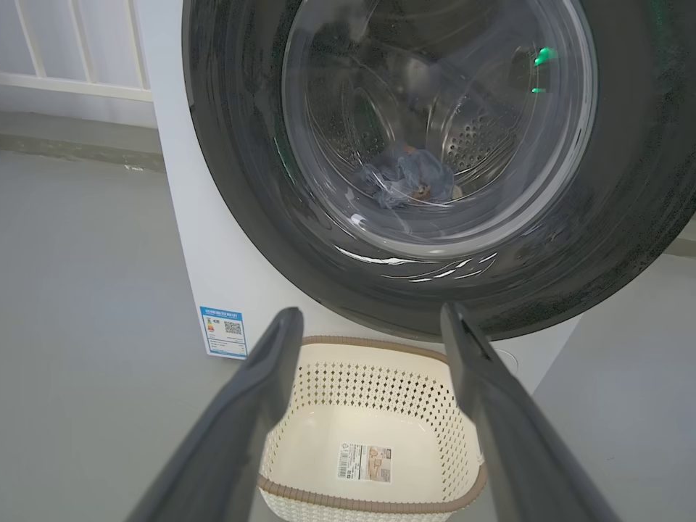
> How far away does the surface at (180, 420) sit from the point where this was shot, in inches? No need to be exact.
22 in or so.
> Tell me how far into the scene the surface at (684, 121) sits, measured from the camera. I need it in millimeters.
Its depth is about 234 mm.
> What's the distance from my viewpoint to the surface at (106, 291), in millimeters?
Depth: 748 mm.
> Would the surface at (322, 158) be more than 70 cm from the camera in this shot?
No
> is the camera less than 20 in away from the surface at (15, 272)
No
